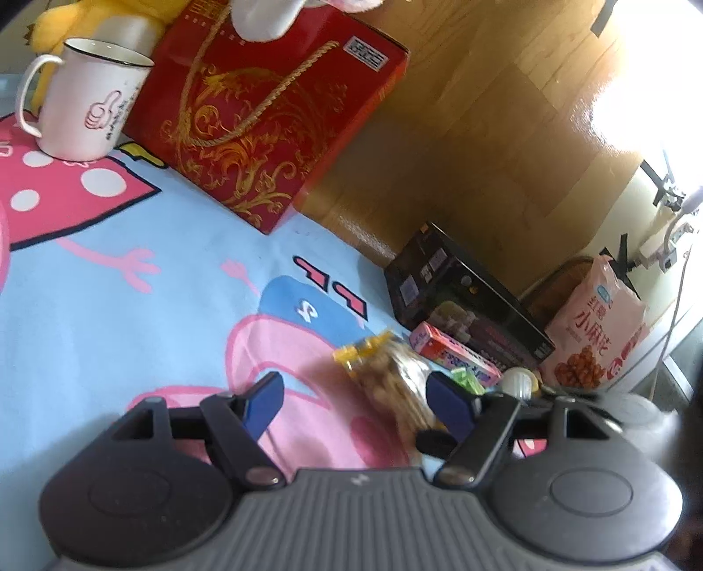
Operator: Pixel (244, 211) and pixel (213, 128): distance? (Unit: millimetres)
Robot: 81
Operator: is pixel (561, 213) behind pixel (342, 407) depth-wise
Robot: Yes.
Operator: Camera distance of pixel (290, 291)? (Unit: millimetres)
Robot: 233
